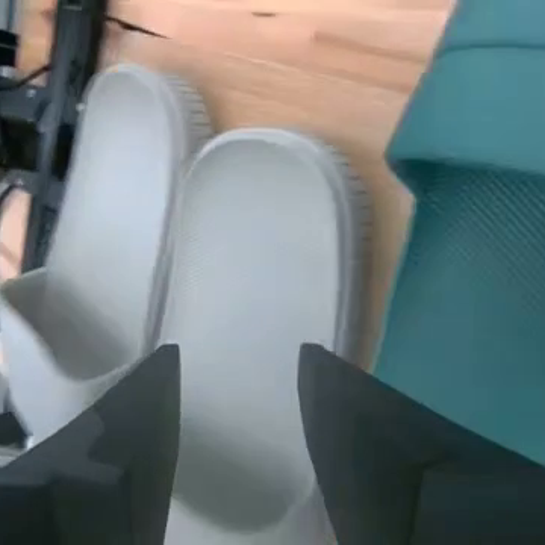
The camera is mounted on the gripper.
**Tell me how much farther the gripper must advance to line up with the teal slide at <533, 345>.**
1.7 centimeters.

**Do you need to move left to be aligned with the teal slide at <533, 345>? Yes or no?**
No.

